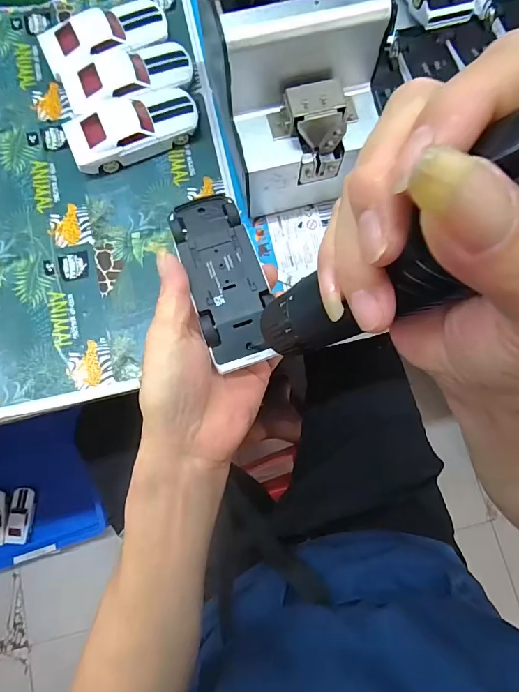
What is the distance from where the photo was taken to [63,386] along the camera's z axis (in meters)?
0.376

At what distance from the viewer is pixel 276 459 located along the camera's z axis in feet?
2.903

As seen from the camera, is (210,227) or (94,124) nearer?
(210,227)

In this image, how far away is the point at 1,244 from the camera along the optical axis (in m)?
0.399

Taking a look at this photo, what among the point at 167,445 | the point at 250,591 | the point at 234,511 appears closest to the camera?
the point at 167,445

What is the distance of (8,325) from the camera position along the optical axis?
1.269 ft

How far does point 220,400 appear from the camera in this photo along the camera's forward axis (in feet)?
0.837

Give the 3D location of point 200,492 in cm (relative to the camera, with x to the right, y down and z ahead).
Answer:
(-3.8, 9.3, 25.5)

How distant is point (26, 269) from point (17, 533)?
0.938m

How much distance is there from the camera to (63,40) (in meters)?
0.408

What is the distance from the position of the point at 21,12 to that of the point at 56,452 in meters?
0.950

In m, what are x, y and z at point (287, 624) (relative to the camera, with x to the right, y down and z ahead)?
(0.025, 0.258, 0.370)

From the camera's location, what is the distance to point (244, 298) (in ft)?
0.865

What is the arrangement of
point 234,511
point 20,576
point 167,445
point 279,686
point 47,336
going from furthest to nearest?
point 20,576
point 234,511
point 47,336
point 279,686
point 167,445

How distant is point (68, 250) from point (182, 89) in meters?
0.202

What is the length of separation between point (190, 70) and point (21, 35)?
0.201 metres

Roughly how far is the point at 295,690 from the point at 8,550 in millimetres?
1023

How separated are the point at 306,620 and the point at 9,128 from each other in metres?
0.574

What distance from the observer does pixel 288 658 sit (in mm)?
330

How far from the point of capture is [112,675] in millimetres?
278

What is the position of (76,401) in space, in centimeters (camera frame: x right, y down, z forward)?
(-17.1, 5.2, 37.4)

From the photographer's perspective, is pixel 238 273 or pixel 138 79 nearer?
pixel 238 273

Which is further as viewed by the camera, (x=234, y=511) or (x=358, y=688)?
(x=234, y=511)
